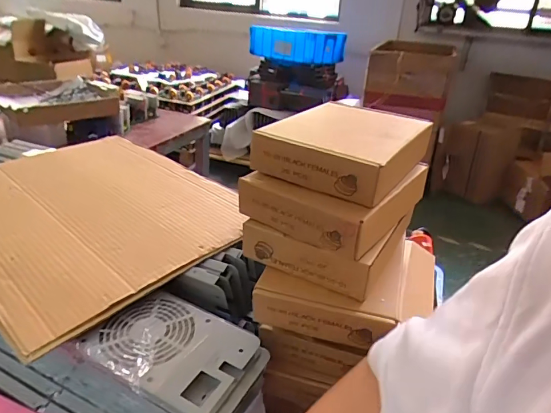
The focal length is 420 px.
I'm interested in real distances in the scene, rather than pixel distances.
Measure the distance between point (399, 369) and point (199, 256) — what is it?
264 mm

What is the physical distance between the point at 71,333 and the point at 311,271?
0.742 ft

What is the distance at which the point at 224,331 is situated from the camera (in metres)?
0.409

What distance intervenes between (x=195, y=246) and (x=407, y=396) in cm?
30.5

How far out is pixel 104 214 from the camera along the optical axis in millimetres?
535

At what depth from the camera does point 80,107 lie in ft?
3.667

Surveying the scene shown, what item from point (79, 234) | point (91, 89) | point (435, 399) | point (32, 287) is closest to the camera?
point (435, 399)

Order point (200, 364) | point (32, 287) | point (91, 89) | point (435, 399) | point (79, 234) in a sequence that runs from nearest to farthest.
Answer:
point (435, 399) → point (200, 364) → point (32, 287) → point (79, 234) → point (91, 89)

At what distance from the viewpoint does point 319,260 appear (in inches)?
14.87

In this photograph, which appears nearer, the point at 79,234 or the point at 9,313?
the point at 9,313

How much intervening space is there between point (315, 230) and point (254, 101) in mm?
2639

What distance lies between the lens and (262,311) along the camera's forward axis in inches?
15.44

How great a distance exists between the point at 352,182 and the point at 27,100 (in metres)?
1.145

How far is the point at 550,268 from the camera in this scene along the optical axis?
180 millimetres

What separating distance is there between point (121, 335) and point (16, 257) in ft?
0.539

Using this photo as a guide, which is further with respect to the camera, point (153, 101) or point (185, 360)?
point (153, 101)

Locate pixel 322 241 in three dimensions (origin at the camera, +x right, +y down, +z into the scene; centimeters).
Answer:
(4.2, 3.0, 36.5)

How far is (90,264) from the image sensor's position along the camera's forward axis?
45.4 centimetres

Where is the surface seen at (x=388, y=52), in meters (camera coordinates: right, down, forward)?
(0.637, -0.866, 2.340)

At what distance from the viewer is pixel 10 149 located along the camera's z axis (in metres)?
0.736

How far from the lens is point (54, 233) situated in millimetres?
497

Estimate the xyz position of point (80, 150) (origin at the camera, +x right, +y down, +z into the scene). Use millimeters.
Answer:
(-333, -96, 711)

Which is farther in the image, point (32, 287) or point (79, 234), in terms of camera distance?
point (79, 234)
